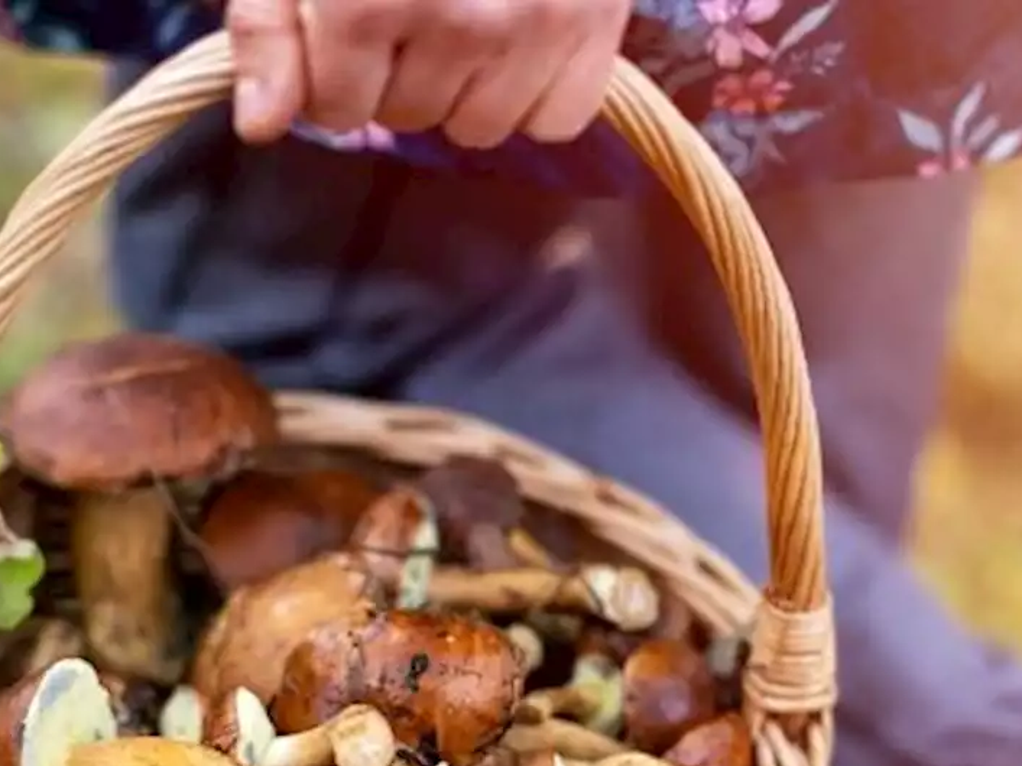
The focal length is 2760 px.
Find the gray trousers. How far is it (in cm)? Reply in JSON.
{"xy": [645, 415], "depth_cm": 92.9}
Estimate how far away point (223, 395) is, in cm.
80.2
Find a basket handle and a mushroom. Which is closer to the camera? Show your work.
Basket handle: pixel (159, 116), depth ≈ 69.2 cm
Mushroom: pixel (133, 473), depth ≈ 77.9 cm
Comparison: 69.2 < 77.9
Answer: basket handle
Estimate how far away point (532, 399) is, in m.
0.936
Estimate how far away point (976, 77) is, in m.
0.799
